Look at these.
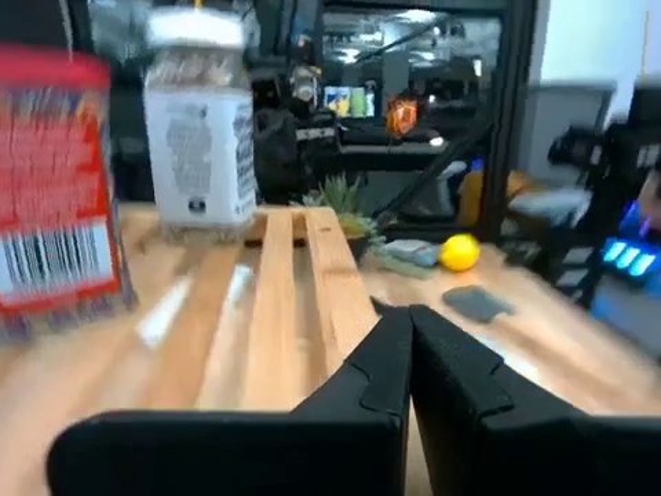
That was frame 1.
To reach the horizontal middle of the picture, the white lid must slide right.
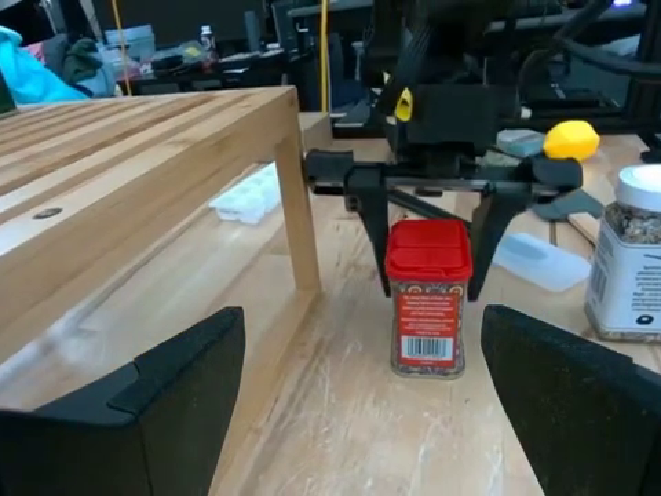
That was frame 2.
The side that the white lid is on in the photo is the right.
